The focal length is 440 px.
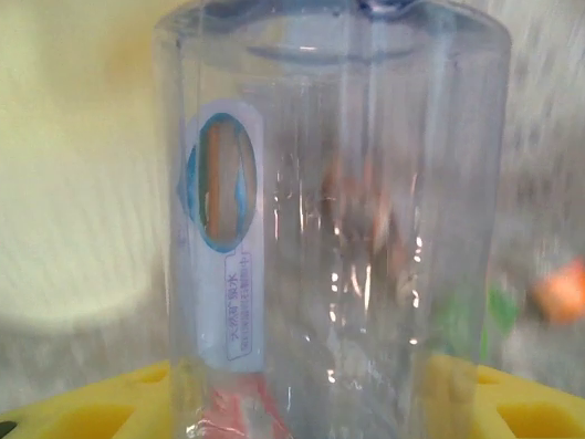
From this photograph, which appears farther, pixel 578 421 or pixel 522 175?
pixel 522 175

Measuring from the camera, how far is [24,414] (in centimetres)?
6.8

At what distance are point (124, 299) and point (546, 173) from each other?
0.466 meters

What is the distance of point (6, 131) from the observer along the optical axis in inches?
6.64

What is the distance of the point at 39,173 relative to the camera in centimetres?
19.8

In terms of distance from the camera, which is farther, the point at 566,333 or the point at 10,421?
the point at 566,333

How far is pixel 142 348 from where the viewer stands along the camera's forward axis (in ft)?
1.200

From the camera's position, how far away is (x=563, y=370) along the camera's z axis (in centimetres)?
41.9

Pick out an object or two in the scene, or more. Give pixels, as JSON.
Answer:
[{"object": "clear blue-capped bottle", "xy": [324, 241]}]

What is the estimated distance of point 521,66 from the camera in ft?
1.286

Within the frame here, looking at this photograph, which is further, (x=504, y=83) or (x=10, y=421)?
(x=504, y=83)

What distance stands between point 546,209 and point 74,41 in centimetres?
55.4

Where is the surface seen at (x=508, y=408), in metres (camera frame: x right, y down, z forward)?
(0.035, 0.030, 0.068)

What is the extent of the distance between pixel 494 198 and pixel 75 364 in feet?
1.571

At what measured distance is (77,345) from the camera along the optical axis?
360mm

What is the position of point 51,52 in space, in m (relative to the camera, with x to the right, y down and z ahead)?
(-0.083, -0.057, 0.150)

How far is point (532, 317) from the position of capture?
44.7 cm

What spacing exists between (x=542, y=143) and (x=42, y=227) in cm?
46.8
